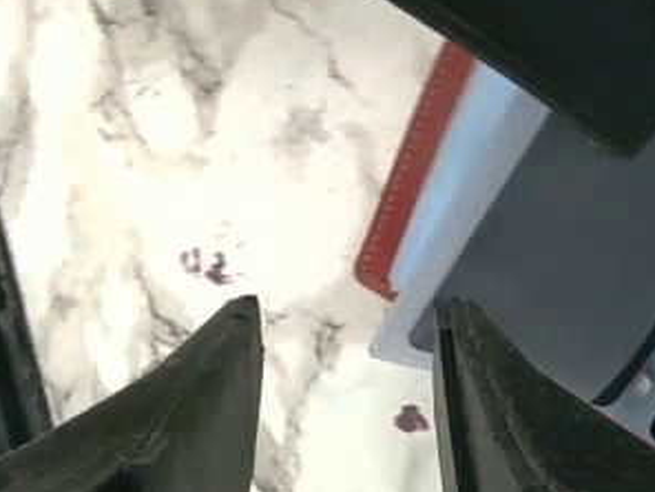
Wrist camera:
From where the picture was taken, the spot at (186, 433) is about 9.8 cm away.
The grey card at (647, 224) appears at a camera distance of 16.6 cm.
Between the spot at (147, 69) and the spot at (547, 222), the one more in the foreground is the spot at (547, 222).
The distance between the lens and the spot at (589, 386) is 18.7 cm.
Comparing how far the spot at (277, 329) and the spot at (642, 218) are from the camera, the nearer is the spot at (642, 218).
